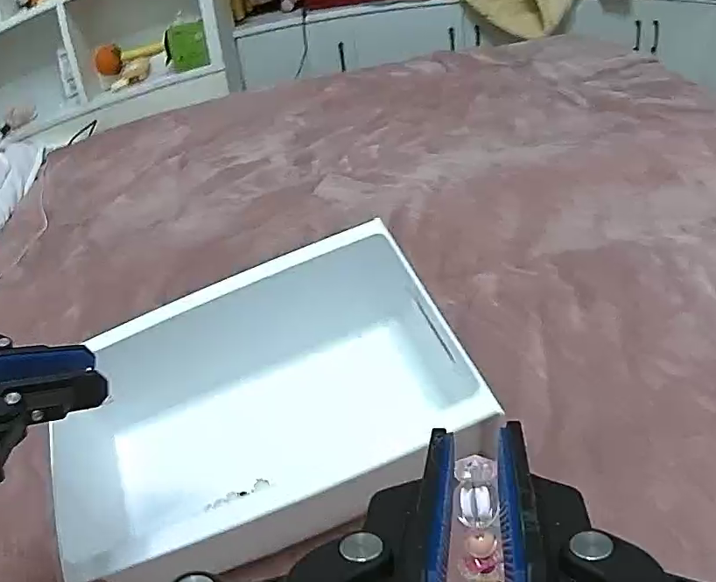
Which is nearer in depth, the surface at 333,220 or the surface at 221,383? surface at 221,383
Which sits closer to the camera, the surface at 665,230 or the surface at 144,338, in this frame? surface at 144,338
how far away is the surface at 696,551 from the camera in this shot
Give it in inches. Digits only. 10.6
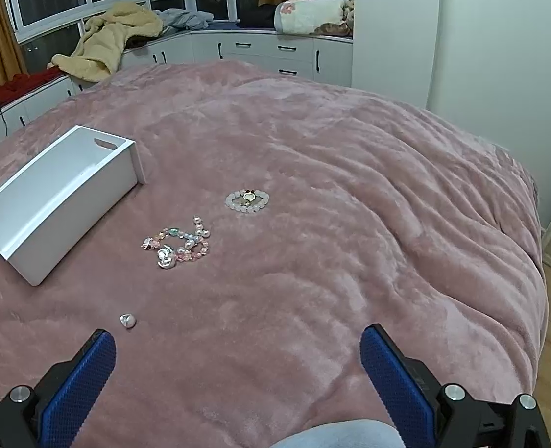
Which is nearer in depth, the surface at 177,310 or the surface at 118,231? surface at 177,310
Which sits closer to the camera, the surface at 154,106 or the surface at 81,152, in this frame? surface at 81,152
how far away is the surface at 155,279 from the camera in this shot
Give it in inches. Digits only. 15.2
